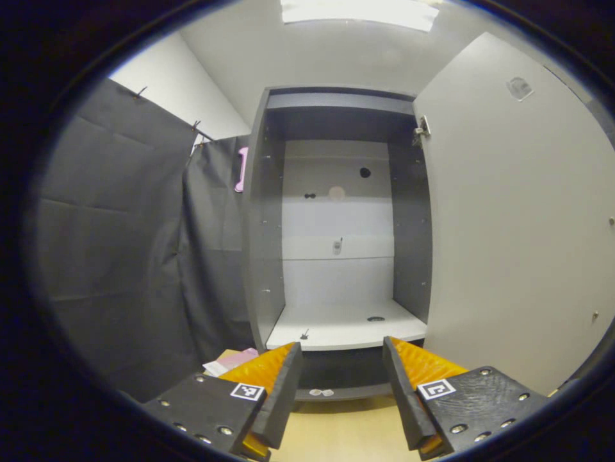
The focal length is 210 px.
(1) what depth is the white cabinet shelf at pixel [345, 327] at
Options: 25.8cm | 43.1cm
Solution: 43.1cm
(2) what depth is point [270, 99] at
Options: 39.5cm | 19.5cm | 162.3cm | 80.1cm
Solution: 39.5cm
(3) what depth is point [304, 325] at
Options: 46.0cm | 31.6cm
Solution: 46.0cm
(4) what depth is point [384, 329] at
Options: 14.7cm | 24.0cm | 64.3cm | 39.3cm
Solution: 39.3cm
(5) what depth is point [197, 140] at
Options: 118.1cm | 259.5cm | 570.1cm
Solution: 118.1cm
